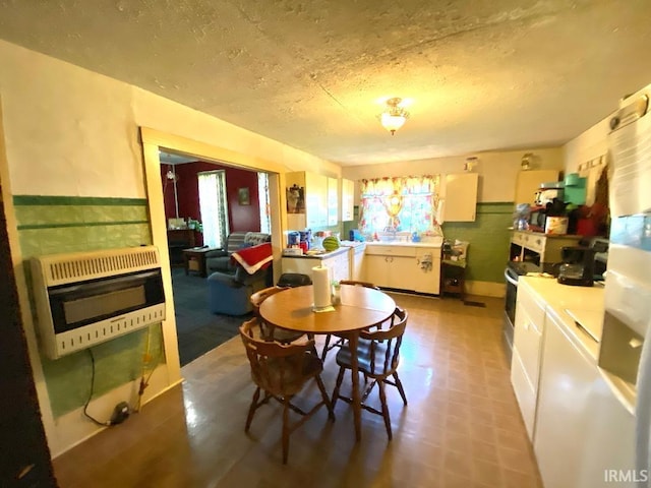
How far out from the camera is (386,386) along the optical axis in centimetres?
219

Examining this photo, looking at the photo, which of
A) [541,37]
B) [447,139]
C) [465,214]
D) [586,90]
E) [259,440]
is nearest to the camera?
[541,37]

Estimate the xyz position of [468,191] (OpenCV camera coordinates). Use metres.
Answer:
(2.28, -0.84, 4.23)

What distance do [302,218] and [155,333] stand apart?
7.11 feet

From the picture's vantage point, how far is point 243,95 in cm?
204

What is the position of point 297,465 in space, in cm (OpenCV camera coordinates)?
(-16, 125, 149)

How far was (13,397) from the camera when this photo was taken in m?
0.99

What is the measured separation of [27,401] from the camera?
3.36 ft

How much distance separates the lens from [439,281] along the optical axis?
14.0 feet

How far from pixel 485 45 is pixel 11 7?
224 cm

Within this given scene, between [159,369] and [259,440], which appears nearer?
[259,440]

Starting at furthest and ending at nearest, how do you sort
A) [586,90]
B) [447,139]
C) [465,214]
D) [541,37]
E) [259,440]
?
[465,214] > [447,139] > [586,90] > [259,440] > [541,37]

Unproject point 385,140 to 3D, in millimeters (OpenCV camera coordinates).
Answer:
(767, -1331, 3418)

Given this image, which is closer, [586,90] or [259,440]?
[259,440]

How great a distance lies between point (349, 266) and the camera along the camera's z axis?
4270 mm

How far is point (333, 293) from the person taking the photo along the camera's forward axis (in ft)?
6.61

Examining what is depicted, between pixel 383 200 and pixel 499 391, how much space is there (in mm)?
3529

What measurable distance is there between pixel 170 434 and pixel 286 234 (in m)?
2.46

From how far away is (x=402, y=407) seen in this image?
1.93 meters

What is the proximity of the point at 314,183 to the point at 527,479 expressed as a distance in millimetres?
3429

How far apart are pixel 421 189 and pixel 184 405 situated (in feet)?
14.4

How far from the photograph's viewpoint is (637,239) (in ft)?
2.29

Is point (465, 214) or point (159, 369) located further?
point (465, 214)
